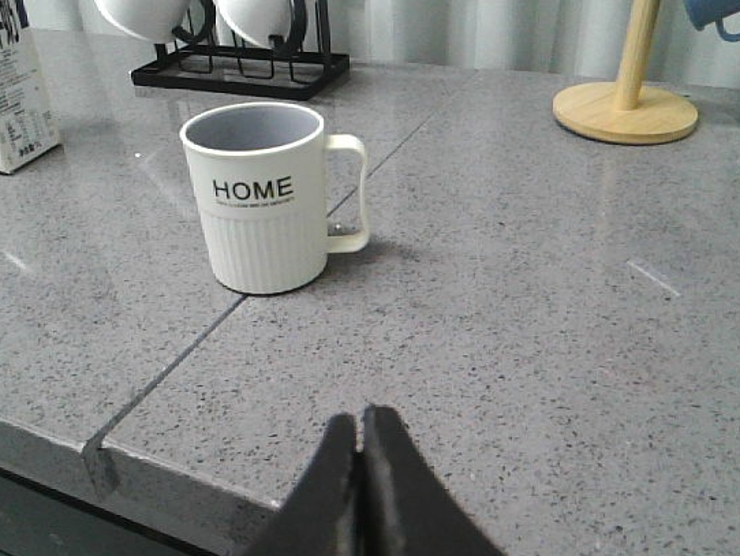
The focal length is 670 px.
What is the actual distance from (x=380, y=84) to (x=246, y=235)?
41.7cm

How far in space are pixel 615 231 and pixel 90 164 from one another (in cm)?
43.7

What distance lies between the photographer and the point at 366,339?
0.378 meters

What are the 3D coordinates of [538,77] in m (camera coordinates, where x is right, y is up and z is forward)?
(0.186, 0.222, 0.750)

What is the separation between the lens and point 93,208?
20.52 inches

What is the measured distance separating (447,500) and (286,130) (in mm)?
364

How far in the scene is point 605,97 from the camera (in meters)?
0.650

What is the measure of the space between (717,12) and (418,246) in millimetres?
317

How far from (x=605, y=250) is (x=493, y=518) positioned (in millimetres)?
231

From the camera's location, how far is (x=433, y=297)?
16.13 inches

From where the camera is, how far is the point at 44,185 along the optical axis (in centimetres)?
55.7

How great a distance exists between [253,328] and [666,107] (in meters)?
0.457

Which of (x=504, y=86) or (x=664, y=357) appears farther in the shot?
(x=504, y=86)

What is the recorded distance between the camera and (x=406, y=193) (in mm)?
528

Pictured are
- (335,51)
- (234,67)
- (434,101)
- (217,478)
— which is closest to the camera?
(217,478)

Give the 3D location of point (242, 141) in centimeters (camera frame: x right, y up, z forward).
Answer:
(-8.1, 8.7, 42.6)

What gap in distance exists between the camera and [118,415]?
1.095 feet

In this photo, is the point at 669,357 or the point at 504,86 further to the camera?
the point at 504,86

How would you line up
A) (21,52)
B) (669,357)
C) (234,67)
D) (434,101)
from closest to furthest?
(669,357)
(21,52)
(434,101)
(234,67)

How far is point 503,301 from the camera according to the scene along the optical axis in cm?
40.3

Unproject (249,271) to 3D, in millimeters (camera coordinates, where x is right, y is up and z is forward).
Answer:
(-73, 4, 402)

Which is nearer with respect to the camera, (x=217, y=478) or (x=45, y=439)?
(x=217, y=478)

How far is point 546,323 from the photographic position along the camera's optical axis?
0.385 metres
